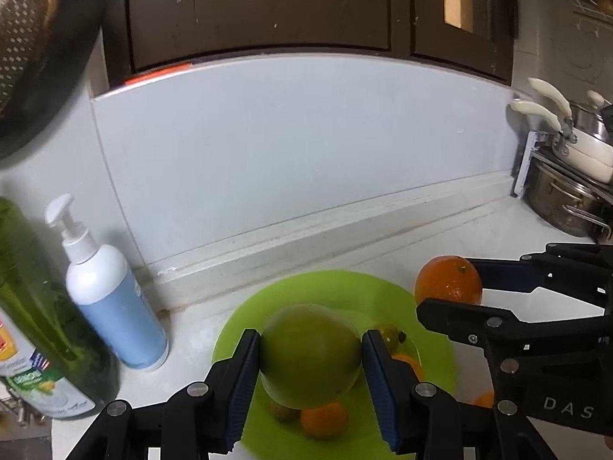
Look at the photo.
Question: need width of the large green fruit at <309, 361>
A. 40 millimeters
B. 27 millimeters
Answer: A

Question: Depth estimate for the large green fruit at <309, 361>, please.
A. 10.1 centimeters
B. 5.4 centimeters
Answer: A

